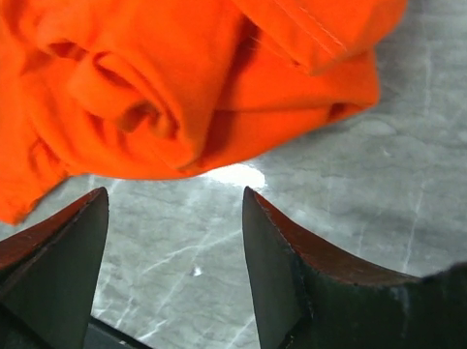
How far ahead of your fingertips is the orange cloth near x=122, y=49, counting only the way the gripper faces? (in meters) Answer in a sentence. The remaining forward travel before the fingers are even with the orange cloth near x=122, y=49 is 0.060 meters.
